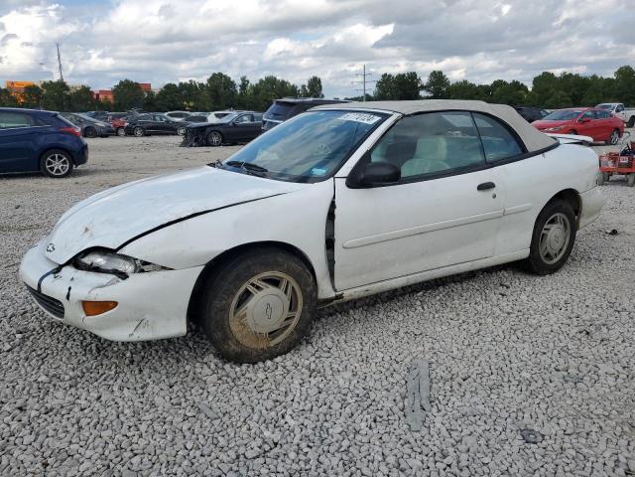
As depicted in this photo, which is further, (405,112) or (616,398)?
(405,112)

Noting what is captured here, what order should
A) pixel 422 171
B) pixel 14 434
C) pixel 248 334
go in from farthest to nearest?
pixel 422 171 → pixel 248 334 → pixel 14 434

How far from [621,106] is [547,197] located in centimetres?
3521

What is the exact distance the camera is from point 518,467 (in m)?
2.42

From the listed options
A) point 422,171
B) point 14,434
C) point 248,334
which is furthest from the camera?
point 422,171

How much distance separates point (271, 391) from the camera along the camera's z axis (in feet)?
10.0

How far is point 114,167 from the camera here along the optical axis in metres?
14.1

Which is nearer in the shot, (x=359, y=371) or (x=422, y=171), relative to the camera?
(x=359, y=371)

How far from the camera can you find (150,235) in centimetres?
297

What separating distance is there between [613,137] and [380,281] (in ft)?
62.3

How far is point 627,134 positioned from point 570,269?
78.8 ft

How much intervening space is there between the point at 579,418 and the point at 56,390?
2.82 m

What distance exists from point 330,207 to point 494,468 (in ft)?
5.62

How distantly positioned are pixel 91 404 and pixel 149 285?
71 cm

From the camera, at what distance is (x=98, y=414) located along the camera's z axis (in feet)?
9.27

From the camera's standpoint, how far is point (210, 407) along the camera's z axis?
9.53 feet

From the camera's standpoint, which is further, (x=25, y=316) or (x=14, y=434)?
(x=25, y=316)

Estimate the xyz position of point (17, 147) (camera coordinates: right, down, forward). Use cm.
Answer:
(-611, -185, 1102)

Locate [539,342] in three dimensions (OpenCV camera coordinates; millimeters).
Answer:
(1473, 689, 3600)

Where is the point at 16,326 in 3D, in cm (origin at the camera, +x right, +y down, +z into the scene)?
(-214, 62, 384)

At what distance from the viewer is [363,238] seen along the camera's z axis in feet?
11.5

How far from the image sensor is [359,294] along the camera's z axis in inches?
143

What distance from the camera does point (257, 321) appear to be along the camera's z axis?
3238mm
